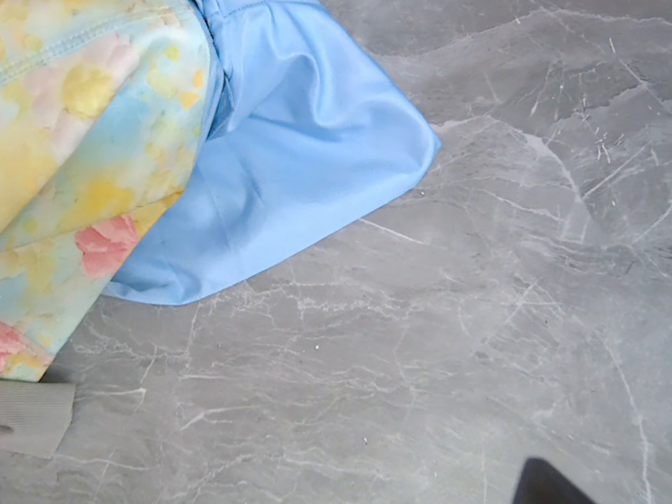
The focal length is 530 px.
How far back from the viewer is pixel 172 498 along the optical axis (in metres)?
0.278

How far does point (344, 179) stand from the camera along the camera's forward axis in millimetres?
326

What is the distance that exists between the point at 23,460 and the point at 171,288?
110 mm

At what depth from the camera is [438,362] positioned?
1.068 ft

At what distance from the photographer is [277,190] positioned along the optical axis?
314mm

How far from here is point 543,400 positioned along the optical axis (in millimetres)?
334

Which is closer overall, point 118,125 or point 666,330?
point 118,125

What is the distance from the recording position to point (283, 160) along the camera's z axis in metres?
0.320

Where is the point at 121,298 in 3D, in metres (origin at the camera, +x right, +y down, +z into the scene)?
(-0.117, 0.023, 0.275)

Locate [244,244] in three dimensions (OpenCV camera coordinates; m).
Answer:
(-0.056, -0.005, 0.304)

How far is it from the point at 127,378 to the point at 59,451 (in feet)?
0.154

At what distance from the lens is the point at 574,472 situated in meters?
0.329

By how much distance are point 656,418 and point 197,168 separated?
0.300 m

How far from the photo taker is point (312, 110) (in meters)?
0.311

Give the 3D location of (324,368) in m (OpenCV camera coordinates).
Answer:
(-0.010, 0.061, 0.310)

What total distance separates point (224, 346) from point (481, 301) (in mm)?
156

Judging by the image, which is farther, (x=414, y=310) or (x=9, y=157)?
(x=414, y=310)

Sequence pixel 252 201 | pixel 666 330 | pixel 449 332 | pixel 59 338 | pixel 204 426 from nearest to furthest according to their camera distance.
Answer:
1. pixel 59 338
2. pixel 204 426
3. pixel 252 201
4. pixel 449 332
5. pixel 666 330

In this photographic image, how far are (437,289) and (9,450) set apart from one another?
25.1 centimetres

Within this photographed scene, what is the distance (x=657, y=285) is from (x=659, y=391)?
0.060 metres

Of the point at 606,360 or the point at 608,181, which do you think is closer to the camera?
the point at 606,360

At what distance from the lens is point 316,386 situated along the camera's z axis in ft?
1.006

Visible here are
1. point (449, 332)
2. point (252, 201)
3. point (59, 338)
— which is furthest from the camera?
point (449, 332)
